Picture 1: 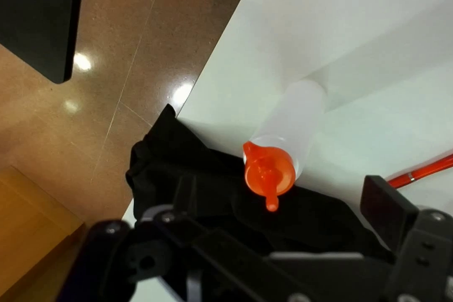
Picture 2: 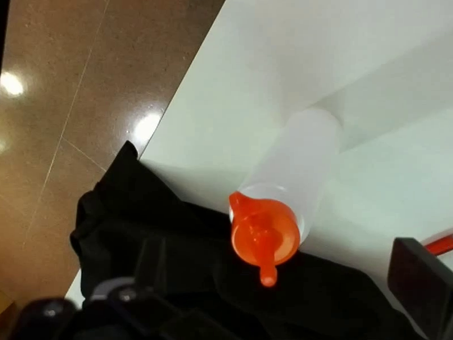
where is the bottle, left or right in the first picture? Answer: right
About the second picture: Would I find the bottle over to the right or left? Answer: right
